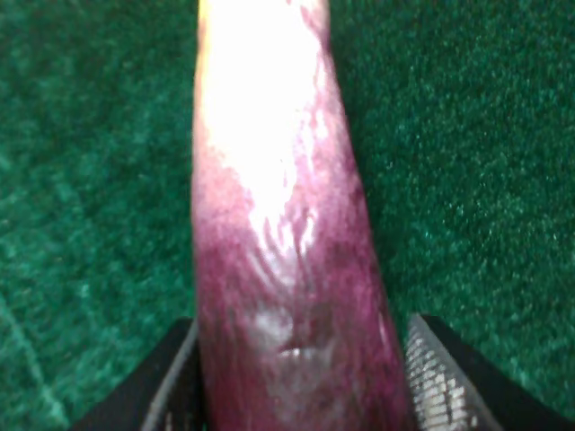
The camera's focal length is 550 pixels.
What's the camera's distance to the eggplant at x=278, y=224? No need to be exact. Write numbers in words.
nine centimetres
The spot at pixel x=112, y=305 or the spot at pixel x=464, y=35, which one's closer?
the spot at pixel x=464, y=35
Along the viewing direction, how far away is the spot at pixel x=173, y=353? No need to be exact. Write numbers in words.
nine centimetres
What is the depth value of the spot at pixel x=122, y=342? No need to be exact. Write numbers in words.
nineteen centimetres
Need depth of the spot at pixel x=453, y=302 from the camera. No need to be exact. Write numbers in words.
sixteen centimetres
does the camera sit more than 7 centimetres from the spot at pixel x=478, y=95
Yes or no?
yes
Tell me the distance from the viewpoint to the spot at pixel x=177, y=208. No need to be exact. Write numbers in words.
eighteen centimetres
